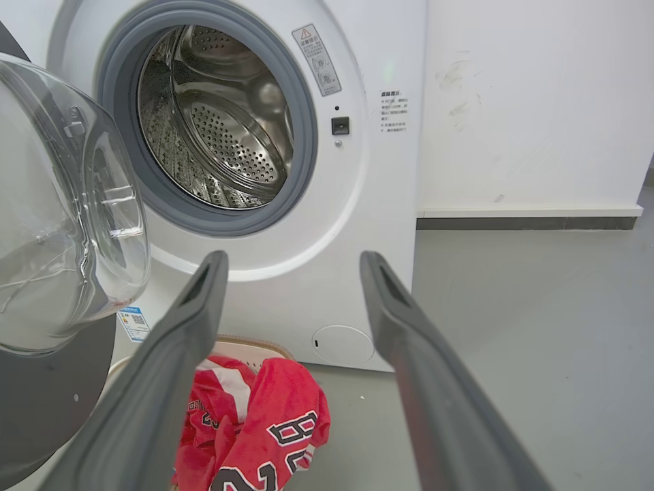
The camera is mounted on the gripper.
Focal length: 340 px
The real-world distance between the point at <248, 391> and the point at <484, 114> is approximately ninety-one centimetres.
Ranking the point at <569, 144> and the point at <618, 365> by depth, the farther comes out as the point at <569, 144>.
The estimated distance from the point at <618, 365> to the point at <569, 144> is fifty-nine centimetres.
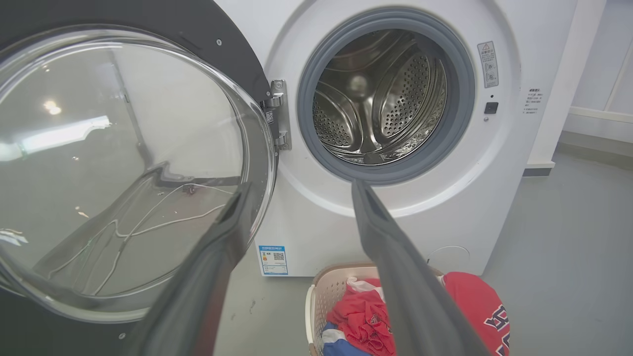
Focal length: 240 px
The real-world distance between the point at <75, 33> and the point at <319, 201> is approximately forty-seven centimetres.
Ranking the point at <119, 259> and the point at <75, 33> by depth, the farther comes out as the point at <119, 259>.
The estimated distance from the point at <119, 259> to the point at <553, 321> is eighty-nine centimetres.
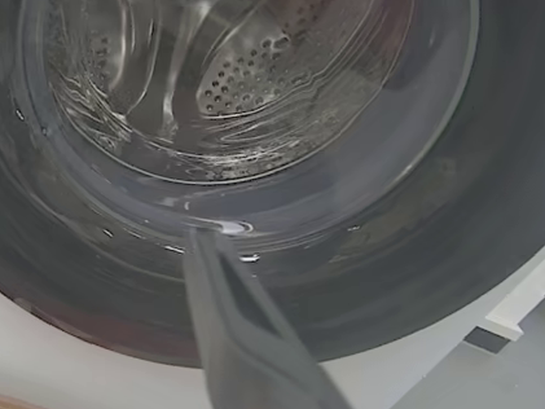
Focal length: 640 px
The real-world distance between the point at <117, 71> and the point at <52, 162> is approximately nine centimetres.
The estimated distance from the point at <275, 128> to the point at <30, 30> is twenty-one centimetres.
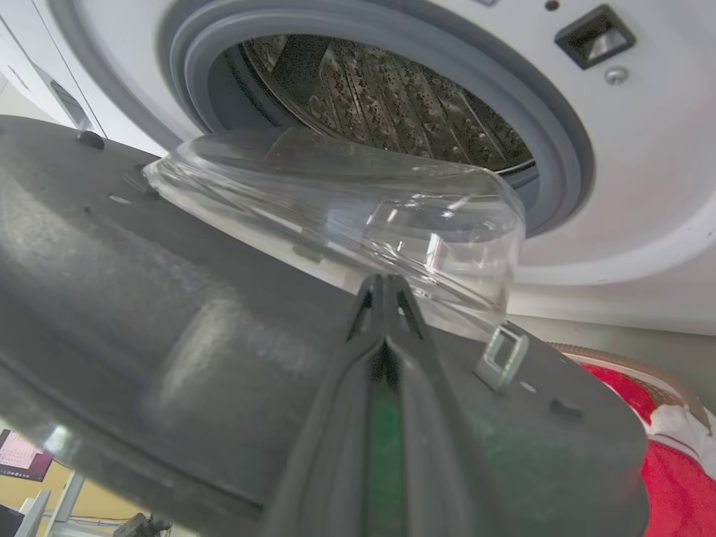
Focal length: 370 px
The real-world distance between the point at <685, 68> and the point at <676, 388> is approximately thirty-five centimetres.
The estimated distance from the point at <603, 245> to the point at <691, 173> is thirteen centimetres.
